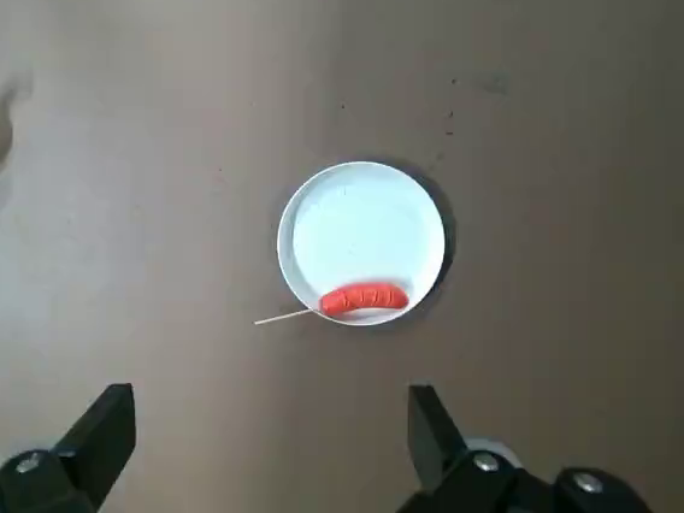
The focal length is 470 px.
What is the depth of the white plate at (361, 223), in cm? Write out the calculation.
Physical size: about 18.5 cm
Edge pixels: (277, 243), (444, 243)
Size in pixels = 444 - 277 = 167 px
Depth = focal length * physical size / size in pixels = 470 * 18.5 / 167 = 52.1 cm
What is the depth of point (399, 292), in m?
0.52
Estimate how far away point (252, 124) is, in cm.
52.5
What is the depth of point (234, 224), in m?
0.54
